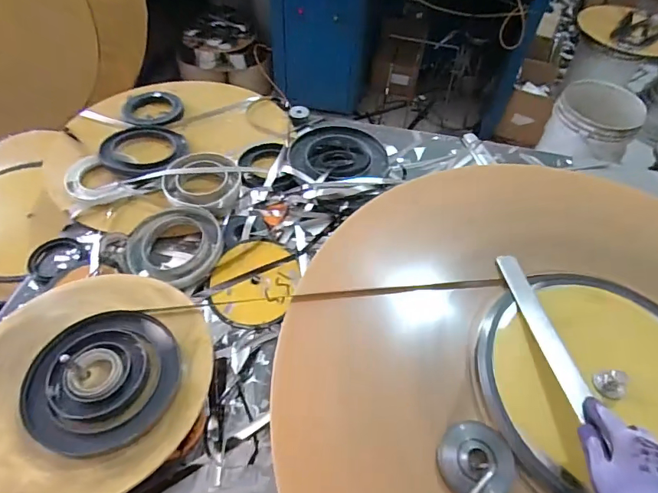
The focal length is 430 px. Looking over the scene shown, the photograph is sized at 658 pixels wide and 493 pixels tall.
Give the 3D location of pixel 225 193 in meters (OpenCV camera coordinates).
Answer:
(-0.183, -0.094, 0.776)

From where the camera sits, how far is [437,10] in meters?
1.967

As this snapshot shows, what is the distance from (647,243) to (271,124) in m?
0.719

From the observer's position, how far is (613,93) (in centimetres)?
169.6

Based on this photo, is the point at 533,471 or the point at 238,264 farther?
the point at 238,264

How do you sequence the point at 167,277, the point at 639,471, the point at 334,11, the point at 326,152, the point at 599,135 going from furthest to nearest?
the point at 334,11 → the point at 599,135 → the point at 326,152 → the point at 167,277 → the point at 639,471

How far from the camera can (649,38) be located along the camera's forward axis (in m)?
2.074

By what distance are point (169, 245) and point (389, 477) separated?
1.603 ft

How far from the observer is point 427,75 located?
7.117ft

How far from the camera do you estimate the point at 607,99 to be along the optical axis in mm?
1700

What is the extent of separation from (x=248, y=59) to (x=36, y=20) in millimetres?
849

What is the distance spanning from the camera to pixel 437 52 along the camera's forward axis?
6.820 feet

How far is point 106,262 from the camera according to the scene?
0.685m

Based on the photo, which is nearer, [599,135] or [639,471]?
[639,471]

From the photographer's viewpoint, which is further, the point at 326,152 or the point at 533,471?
the point at 326,152

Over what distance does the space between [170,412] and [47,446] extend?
5.05 inches

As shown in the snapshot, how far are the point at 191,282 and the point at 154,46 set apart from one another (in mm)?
1891

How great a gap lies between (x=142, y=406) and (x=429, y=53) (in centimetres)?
207.5

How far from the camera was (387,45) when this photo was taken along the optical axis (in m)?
2.130

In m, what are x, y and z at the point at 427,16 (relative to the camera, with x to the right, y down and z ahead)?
(0.459, -1.067, 1.999)

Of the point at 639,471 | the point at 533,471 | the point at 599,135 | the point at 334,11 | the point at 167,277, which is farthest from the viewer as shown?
the point at 334,11

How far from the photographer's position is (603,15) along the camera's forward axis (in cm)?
204.1

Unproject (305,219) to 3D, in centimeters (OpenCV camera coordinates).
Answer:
(-4.2, -4.8, 76.5)
